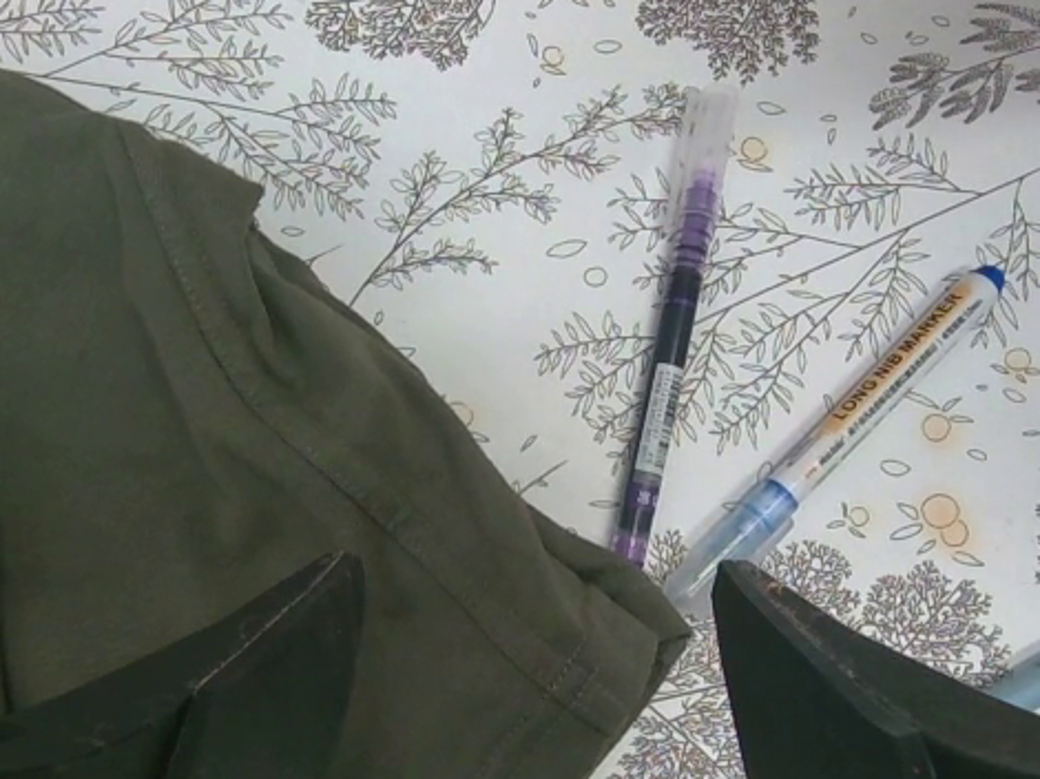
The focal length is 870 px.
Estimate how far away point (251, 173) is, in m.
0.238
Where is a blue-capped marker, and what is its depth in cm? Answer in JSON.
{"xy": [762, 518], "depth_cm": 23.1}
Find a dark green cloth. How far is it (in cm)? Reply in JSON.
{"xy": [122, 408], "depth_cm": 20.0}
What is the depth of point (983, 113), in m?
0.262
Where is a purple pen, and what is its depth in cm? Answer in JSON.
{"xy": [706, 131], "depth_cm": 24.6}
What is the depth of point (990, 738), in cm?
7.4
